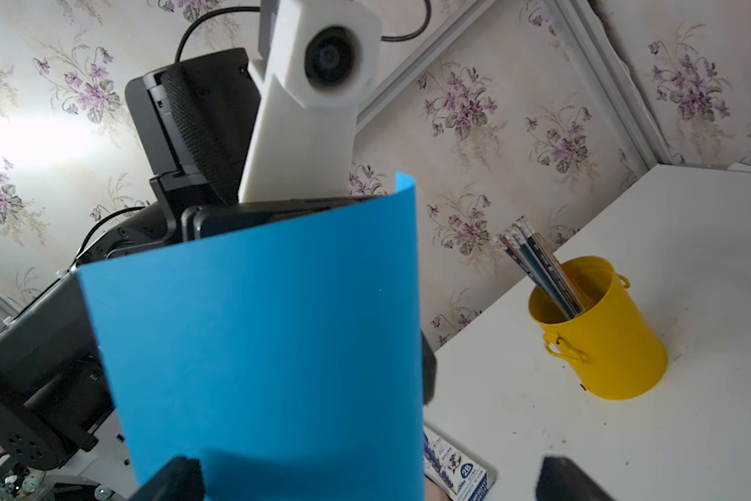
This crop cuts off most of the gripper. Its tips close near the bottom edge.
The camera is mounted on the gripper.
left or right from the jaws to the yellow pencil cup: Right
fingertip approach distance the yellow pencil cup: 251 mm
